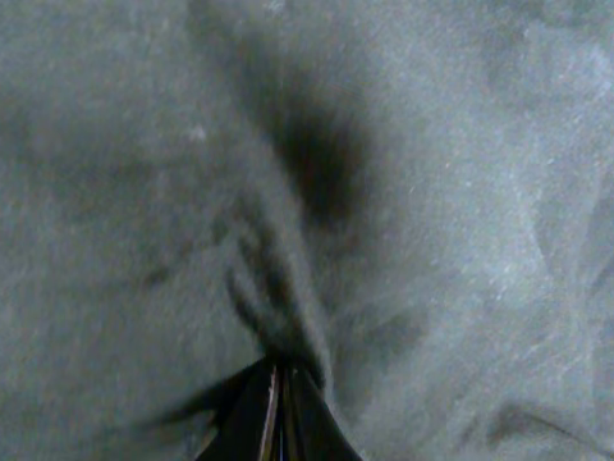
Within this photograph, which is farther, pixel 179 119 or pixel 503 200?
pixel 503 200

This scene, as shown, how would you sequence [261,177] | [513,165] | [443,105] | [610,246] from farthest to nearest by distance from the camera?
[610,246]
[513,165]
[443,105]
[261,177]

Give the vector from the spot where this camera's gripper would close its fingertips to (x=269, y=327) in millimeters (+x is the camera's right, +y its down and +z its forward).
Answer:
(-2, -12, 1)

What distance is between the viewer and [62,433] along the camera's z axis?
0.243ft

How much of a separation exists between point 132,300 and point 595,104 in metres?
0.17

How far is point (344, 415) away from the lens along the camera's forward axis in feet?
0.37

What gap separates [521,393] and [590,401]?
5.4 centimetres

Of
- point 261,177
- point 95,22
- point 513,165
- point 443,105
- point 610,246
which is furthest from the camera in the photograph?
point 610,246

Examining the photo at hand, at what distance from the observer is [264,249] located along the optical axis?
0.307 ft

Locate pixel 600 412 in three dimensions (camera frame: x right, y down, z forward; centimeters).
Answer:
(13.4, 8.4, 19.6)

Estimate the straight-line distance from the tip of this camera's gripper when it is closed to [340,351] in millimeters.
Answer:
21

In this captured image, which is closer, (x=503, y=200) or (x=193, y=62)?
(x=193, y=62)

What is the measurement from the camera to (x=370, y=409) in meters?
0.12

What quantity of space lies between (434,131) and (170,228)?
0.08m

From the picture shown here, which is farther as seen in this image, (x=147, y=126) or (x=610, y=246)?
(x=610, y=246)

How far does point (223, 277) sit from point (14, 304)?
38mm

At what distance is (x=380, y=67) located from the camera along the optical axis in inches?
4.09

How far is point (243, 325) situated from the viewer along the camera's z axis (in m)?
0.09

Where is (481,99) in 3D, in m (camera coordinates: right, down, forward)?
(0.053, -0.040, 0.129)

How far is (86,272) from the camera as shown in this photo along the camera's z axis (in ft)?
0.24

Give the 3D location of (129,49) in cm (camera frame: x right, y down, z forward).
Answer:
(-3.2, -3.3, 7.3)

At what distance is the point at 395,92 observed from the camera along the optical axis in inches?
4.21

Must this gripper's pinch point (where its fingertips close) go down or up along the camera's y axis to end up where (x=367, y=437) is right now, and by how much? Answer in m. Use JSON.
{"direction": "down", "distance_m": 0.026}

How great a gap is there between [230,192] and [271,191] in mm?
10

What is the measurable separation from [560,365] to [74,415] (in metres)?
0.18

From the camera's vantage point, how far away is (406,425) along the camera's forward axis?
13.0 centimetres

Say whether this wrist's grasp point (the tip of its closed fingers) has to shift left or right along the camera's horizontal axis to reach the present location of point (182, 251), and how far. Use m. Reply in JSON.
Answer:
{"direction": "left", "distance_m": 0.019}
